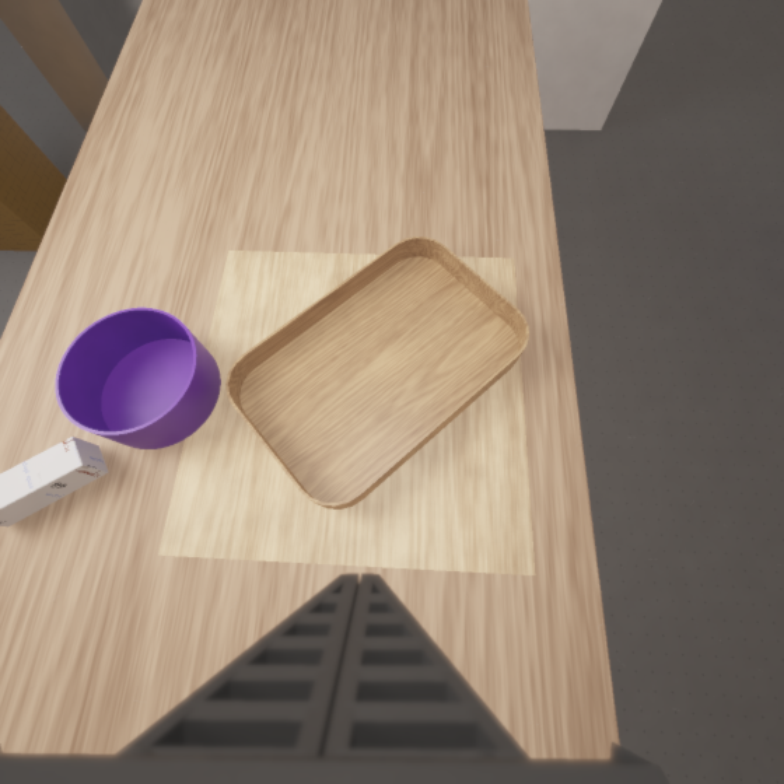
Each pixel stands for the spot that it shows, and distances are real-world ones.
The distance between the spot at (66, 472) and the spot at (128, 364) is 13.4 centimetres.
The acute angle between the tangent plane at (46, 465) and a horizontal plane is 0 degrees.
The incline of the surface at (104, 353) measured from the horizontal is 89 degrees.
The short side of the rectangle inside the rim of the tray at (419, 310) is 18.8 centimetres.
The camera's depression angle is 69 degrees.
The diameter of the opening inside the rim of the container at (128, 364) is 13.0 centimetres.
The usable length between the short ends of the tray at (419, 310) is 29.0 centimetres.
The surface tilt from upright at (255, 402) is 90 degrees.
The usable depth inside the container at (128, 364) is 6.1 centimetres.
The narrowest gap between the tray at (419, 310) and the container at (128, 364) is 2.0 centimetres.
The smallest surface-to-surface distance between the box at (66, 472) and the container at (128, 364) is 1.5 centimetres.
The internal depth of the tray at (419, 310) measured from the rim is 3.3 centimetres.
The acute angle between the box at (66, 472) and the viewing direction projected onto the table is 61 degrees.
